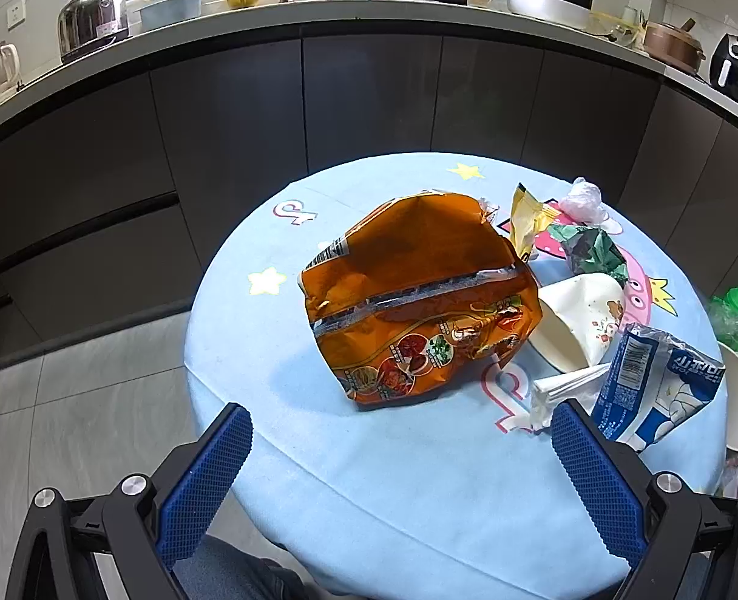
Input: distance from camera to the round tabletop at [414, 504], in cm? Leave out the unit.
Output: 20.3
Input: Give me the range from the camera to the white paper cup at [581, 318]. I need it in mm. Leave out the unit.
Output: 259
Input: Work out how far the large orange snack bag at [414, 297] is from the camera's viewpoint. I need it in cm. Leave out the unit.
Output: 24.4
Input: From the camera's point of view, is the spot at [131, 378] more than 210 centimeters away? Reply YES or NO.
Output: NO
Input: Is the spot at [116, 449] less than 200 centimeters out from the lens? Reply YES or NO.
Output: YES
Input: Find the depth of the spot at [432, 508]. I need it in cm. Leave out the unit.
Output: 20.1
